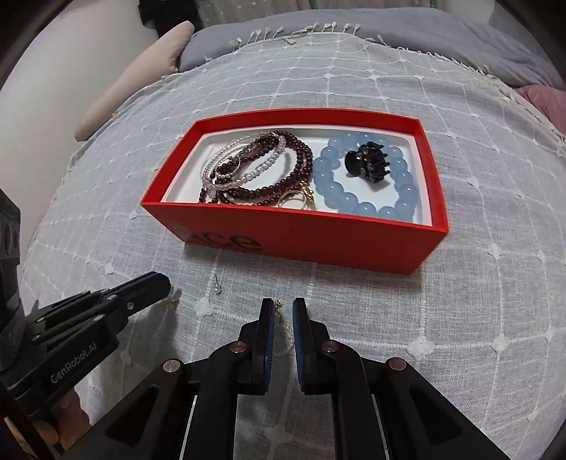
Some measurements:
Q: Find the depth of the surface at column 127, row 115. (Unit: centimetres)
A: 43.9
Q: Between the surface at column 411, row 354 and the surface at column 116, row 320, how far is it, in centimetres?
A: 17.0
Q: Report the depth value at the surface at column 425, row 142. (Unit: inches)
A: 3.9
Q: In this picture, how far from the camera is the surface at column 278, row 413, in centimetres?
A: 10.5
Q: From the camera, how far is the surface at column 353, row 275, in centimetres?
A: 13.2
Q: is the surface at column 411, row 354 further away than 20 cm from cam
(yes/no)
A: No
